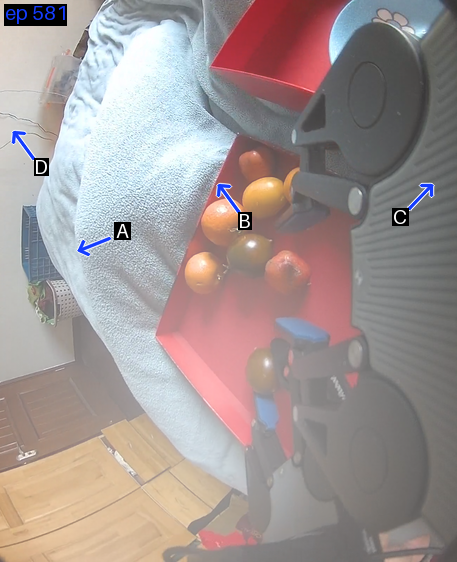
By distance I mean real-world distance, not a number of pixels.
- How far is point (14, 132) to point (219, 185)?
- The direct distance between point (14, 132) and point (219, 185) works out to 172.9 centimeters.
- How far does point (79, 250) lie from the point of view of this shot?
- The camera sees point (79, 250) at a depth of 24.4 centimeters.
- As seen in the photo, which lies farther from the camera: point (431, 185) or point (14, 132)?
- Measured from the camera, the farther of point (431, 185) and point (14, 132) is point (14, 132).
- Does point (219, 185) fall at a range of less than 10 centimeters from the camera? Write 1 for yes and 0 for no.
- 0
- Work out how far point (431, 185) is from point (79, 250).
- The distance from point (431, 185) to point (79, 250) is 27.8 centimeters.
